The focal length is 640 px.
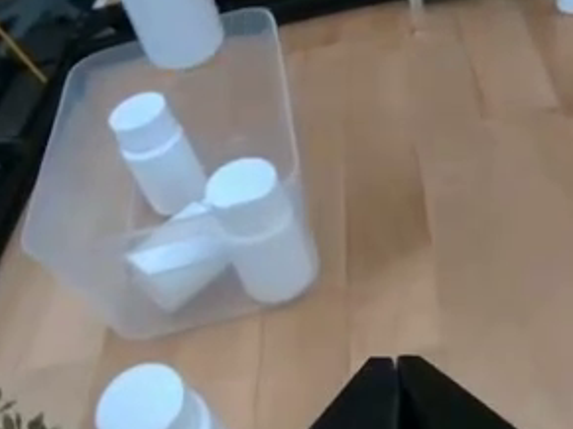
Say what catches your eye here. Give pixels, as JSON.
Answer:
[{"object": "clear basket", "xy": [83, 211]}]

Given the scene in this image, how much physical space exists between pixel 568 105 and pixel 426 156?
96 millimetres

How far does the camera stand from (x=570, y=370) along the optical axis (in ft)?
0.89

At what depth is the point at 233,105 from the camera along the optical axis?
49.6 centimetres

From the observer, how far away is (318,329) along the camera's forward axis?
326mm

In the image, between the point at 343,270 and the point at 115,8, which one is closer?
the point at 343,270

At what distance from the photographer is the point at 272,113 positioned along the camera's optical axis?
48.0 centimetres

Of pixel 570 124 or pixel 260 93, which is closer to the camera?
pixel 570 124

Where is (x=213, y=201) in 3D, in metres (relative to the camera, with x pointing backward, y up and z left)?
(-0.306, 0.005, 0.034)

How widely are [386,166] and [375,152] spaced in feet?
0.06

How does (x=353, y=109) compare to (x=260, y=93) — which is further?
(x=260, y=93)

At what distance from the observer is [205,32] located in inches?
12.40

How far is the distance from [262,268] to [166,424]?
113mm

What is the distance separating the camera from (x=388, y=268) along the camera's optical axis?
0.34m

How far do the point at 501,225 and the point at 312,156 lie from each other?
0.466 feet

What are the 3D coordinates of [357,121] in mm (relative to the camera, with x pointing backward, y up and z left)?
(-452, 64, -50)

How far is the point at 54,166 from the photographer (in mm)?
361

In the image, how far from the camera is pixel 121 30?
2.055 feet
